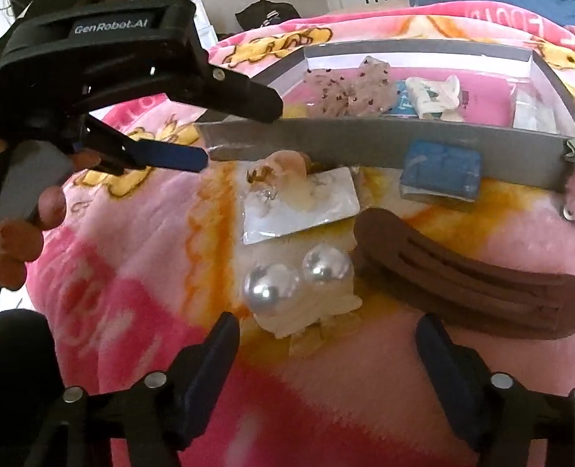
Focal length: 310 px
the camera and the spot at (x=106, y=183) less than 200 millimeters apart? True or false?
False

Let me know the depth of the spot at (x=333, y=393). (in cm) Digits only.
10.3

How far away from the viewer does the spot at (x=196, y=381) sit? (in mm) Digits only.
76

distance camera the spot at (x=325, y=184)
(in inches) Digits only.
6.5

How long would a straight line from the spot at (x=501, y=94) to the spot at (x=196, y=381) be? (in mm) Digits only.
321

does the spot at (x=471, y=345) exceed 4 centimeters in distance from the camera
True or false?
True

